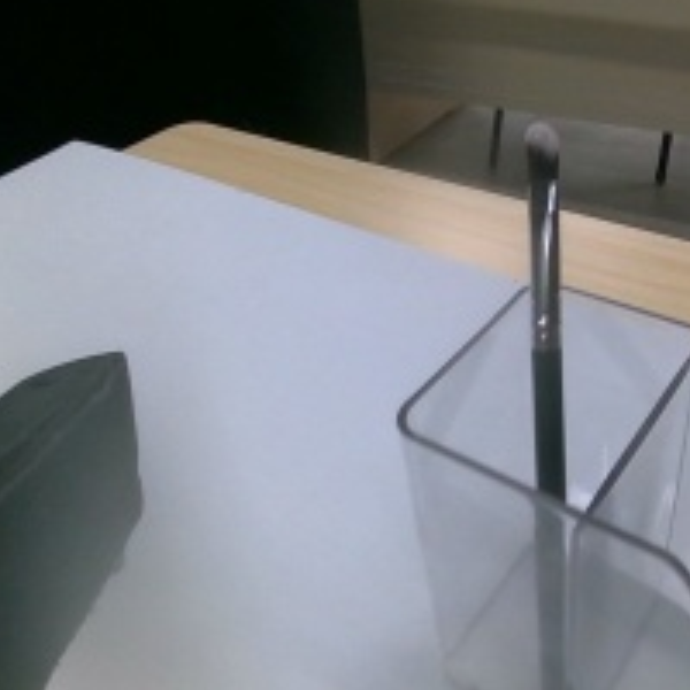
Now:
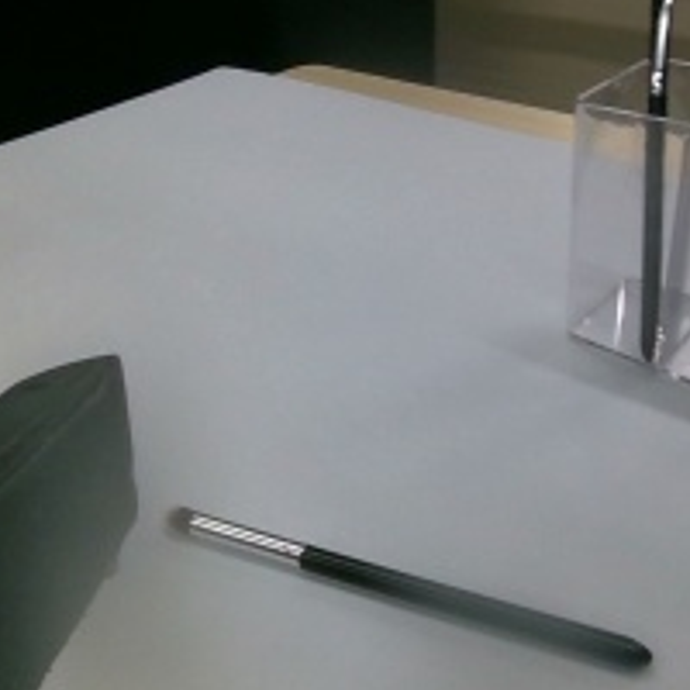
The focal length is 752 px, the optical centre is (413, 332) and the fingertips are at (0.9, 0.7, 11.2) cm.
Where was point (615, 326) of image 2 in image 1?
[505, 687]
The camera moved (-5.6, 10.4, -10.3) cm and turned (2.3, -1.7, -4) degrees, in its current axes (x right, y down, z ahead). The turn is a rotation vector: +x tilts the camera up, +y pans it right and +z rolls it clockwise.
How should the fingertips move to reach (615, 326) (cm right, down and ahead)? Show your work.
In image 1: (505, 687)
Lens distortion: small
Corrected for the turn = (505, 687) rotated by (-2.3, 1.7, 4) degrees = (503, 733)
Disparity in y = 733 − 326 = 407 px
Pixels from centre = 733 − 332 = 401 px
Depth = (focal length × move down − pixels from centre × move ahead) / disparity = (752 × 10.4 − 401 × (-10.3)) / 407 = (7820.8 − (-4130.3)) / 407 = 11951.1 / 407 = 29.4 cm
Right of the camera = (x − centre x) × depth / focal length = (615 − 413) × 29.4 / 752 = 7.9 cm
Down from the camera = (y − centre y) × depth / focal length = (326 − 332) × 29.4 / 752 = -0.2 cm
Offset = (right, down, depth) − fingertips = (7.9, -0.2, 29.4) − (0.9, 0.7, 11.2) = (7.0, -0.9, 18.2) cm
Is that point where the fingertips would close? no
